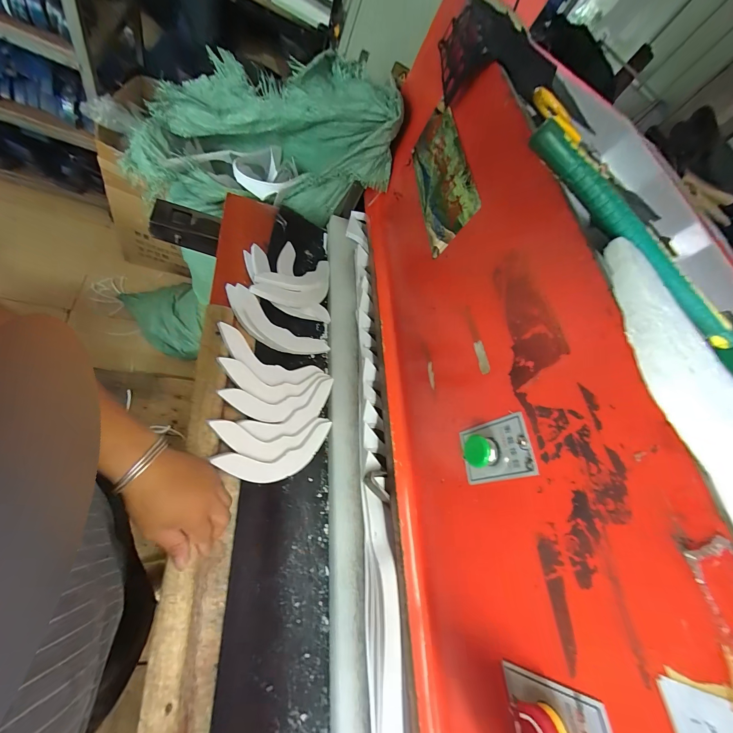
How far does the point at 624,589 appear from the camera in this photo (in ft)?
0.713

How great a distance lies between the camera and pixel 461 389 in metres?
0.727

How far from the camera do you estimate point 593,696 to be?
0.225m

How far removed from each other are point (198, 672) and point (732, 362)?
638 millimetres

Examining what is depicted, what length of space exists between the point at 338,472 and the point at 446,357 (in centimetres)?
37.0

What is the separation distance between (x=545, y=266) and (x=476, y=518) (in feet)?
1.018

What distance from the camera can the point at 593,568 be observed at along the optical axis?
236 millimetres

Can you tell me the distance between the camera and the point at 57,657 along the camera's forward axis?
0.596 feet

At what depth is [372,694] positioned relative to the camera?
37.8 cm

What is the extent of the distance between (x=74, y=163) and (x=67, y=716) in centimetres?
184.4

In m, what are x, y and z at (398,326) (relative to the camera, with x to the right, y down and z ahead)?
(0.083, -0.104, 0.804)

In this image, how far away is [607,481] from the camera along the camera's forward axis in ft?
0.770

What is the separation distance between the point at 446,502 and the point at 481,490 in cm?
5.3

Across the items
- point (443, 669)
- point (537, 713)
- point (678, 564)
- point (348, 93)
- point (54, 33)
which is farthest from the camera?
point (54, 33)

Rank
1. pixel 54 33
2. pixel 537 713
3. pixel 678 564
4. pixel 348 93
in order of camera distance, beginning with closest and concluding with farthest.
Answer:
pixel 678 564 < pixel 537 713 < pixel 348 93 < pixel 54 33

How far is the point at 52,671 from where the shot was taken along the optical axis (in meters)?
0.175

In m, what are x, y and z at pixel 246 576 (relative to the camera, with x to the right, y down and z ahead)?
(-0.156, 0.273, 0.403)

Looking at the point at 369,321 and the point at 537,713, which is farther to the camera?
the point at 369,321

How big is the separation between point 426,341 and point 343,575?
20.00 inches

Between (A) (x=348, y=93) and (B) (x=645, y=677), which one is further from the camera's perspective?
(A) (x=348, y=93)

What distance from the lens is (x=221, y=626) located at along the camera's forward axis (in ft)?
1.218

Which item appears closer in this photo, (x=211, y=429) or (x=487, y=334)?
(x=211, y=429)

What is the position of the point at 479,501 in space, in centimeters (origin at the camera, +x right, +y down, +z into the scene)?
(14.8, 17.6, 40.5)
